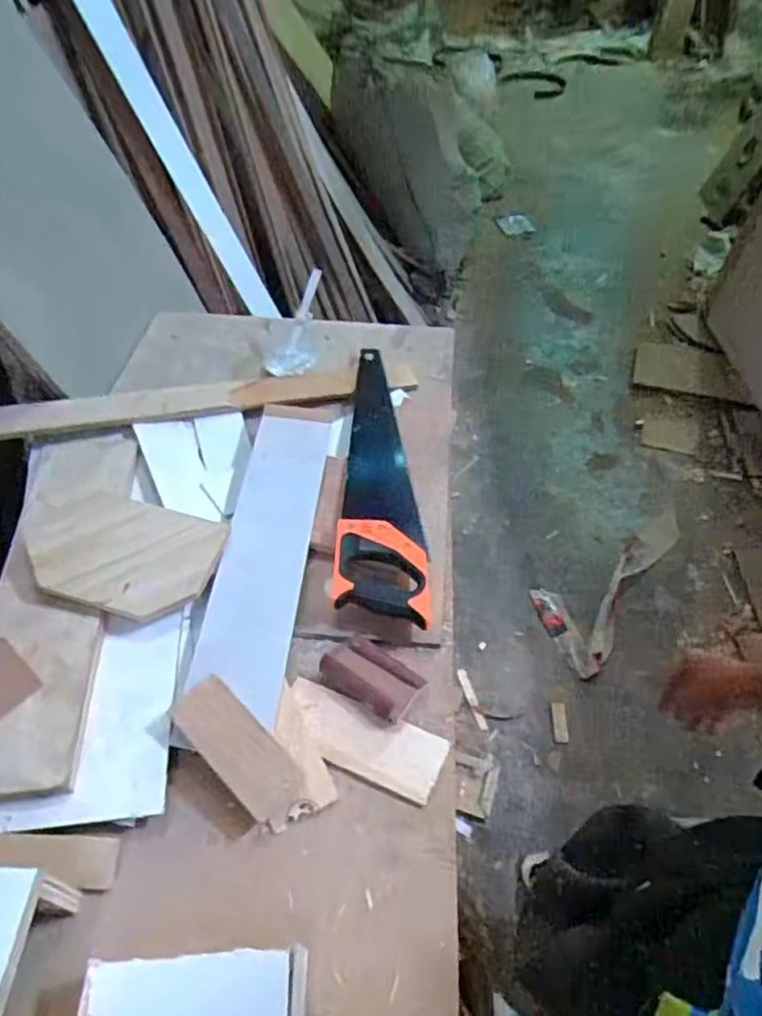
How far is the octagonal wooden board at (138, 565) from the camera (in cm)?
75.1
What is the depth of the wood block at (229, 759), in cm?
64.6
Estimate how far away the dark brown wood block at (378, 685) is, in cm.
71.6
